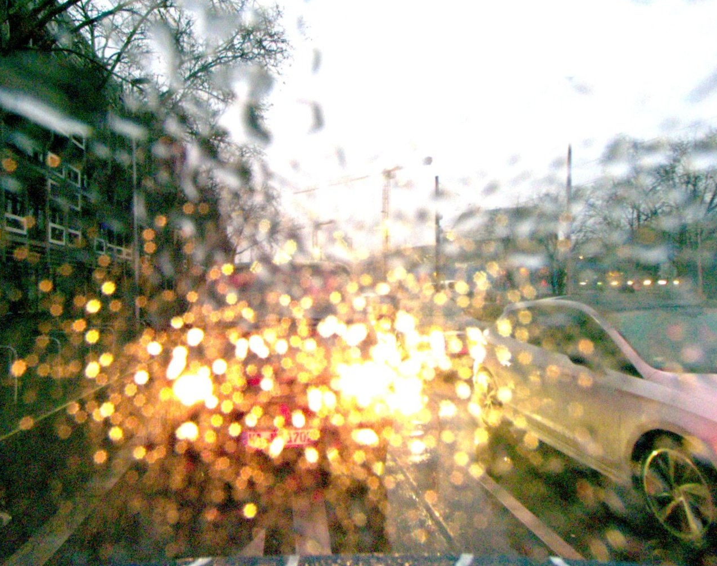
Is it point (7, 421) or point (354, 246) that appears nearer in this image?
point (7, 421)

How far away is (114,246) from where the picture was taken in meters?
41.3

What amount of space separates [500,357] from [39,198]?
30589mm

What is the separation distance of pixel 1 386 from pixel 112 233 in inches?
1421

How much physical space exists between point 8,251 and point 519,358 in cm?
2702

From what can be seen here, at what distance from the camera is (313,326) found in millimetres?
5156

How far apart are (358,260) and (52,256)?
41.1 meters

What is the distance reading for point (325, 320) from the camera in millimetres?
5309

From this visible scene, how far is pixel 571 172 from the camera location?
18.6 metres

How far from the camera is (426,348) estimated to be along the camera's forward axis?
9.96m

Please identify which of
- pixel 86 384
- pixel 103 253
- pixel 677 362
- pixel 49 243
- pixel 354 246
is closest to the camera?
pixel 677 362

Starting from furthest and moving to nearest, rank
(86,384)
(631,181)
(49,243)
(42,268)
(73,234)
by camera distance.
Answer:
(631,181), (73,234), (42,268), (49,243), (86,384)

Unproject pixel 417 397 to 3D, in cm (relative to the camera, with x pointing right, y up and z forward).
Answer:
(104, -217, 981)

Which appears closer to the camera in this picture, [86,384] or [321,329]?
[321,329]

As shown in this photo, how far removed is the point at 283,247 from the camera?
61.8 m

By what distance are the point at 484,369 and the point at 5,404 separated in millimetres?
7196

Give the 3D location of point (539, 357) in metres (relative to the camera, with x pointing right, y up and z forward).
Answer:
(1.61, -0.70, 4.91)

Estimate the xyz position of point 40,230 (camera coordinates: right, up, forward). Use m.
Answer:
(-18.51, 3.04, 27.65)

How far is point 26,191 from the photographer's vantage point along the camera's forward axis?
24.2m

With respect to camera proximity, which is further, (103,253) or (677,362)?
(103,253)

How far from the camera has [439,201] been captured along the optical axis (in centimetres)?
3902

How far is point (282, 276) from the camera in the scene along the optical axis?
5.35 m

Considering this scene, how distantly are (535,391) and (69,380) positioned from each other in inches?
351
